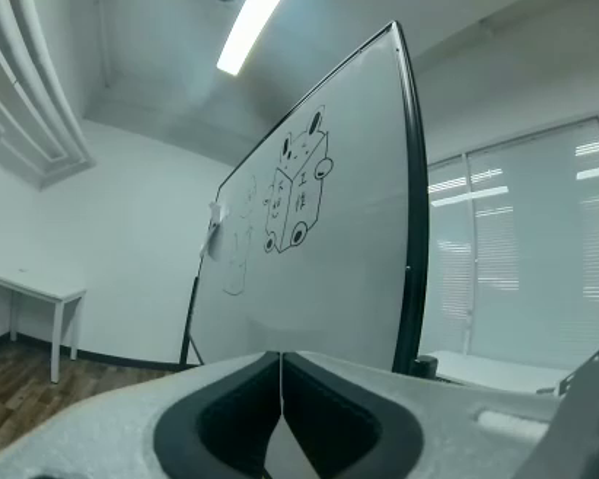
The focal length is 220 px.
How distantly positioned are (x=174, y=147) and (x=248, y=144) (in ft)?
3.38

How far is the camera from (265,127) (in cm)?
308.0

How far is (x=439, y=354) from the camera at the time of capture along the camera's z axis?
1.25 m

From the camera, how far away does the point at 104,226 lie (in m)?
1.79

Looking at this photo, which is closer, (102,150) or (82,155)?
(82,155)

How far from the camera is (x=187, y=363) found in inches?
83.01

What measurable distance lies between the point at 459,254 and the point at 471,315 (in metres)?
0.47

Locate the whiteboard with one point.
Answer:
[311, 242]

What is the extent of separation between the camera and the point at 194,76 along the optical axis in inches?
86.62

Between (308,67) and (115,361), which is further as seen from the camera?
(308,67)

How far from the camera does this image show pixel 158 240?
2092 mm

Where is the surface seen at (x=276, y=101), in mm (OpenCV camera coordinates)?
(-287, -1869, 2692)

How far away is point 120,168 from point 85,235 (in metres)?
0.82

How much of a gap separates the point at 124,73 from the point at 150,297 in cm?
285.1

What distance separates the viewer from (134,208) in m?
1.99

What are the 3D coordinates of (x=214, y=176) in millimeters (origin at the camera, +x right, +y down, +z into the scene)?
(-1024, -777, 2530)

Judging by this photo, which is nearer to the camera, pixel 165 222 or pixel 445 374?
pixel 445 374

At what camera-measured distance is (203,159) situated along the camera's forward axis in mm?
2470
